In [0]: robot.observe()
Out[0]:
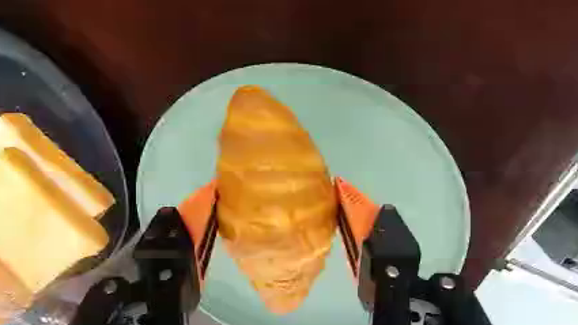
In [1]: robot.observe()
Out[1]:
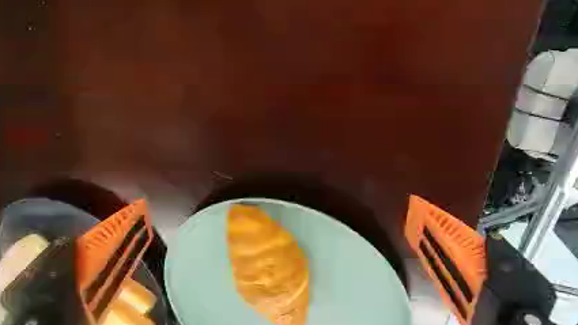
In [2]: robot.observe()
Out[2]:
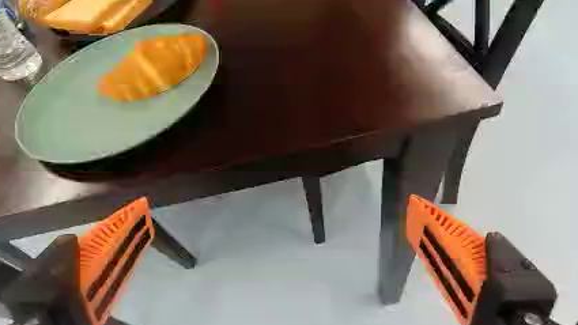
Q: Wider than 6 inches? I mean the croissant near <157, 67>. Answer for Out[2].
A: no
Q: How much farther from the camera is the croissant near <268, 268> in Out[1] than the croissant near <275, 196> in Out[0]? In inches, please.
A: 4.8 inches
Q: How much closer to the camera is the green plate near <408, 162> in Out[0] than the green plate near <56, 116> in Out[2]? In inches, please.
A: 6.3 inches
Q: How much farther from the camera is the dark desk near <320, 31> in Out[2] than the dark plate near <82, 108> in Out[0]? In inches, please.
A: 6.4 inches
